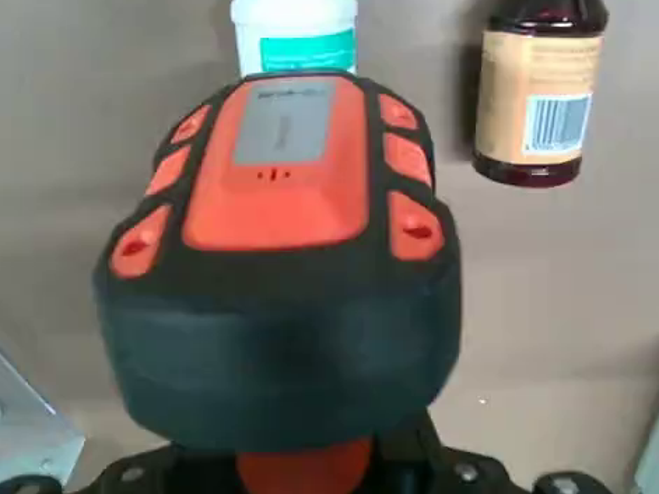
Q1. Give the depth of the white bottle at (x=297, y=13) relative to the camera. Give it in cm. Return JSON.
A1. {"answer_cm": 17.8}

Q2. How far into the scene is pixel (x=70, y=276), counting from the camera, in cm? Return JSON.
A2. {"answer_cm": 28.6}

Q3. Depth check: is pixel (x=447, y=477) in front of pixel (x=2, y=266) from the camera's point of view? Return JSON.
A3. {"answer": true}

